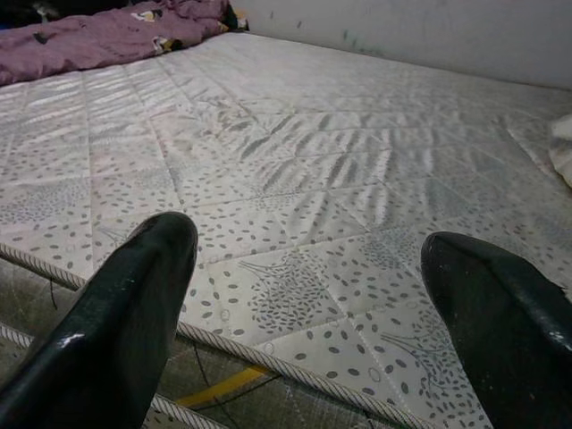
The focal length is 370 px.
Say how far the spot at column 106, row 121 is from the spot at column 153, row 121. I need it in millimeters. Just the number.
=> 74
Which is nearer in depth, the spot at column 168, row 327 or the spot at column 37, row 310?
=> spot at column 168, row 327
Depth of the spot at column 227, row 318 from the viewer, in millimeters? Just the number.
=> 302
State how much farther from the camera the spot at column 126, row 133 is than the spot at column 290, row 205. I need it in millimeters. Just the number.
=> 124
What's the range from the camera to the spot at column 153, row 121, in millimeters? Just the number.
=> 628
